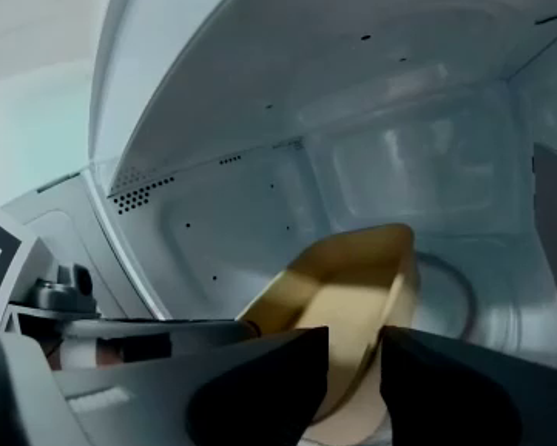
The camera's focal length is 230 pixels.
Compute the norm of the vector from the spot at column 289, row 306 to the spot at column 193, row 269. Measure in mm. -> approx. 125 mm
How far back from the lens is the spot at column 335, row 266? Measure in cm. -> approx. 18.6 cm
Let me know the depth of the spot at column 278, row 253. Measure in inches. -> approx. 12.7 in
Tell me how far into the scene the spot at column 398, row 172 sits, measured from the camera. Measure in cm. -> approx. 27.5 cm
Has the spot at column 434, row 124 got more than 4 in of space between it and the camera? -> yes
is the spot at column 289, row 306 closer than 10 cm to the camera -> no
